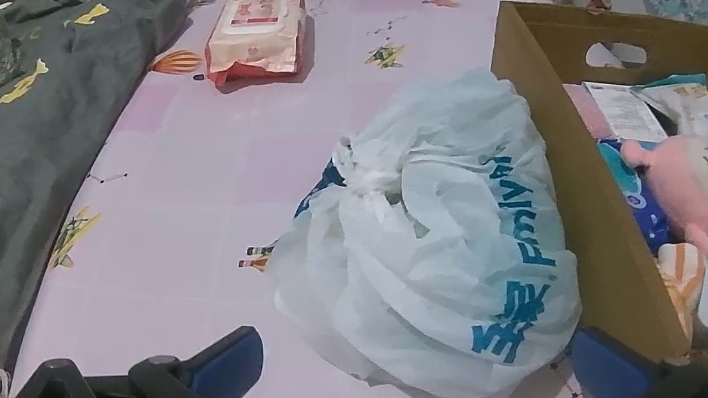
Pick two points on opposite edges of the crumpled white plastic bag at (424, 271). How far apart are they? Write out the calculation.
True size: about 19.1 cm
Opposite edges: (326, 361), (547, 160)
Apparent size = sqrt((547 - 326)^2 + (361 - 160)^2) = 299 px
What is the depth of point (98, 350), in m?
0.281
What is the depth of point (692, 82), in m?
0.496
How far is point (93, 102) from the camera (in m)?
0.426
